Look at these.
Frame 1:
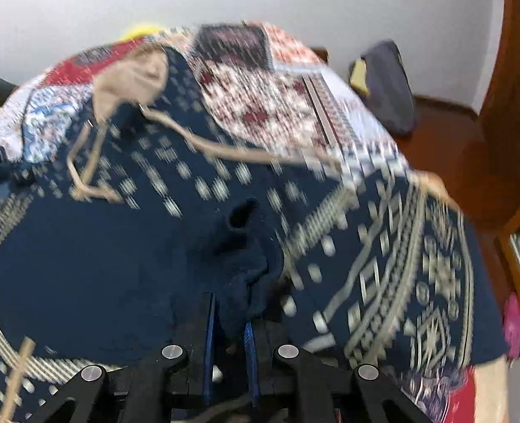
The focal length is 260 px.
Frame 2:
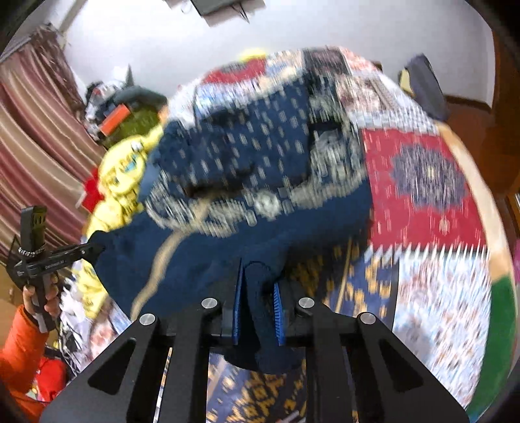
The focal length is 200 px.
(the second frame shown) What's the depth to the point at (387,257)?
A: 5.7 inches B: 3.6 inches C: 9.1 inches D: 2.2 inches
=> A
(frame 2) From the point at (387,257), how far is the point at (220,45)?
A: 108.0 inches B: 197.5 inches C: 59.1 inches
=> C
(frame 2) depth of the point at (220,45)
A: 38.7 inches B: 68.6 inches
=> A
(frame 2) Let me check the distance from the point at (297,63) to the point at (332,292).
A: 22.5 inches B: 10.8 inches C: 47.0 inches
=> A
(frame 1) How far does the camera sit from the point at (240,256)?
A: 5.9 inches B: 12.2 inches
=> A
